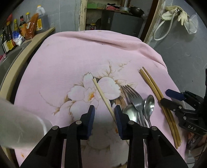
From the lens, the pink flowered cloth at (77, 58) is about 18 cm away.
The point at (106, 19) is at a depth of 84 cm.
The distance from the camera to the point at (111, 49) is 23 cm.
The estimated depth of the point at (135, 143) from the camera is 5 cm.
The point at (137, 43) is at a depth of 23 cm.
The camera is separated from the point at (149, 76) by 18 cm.
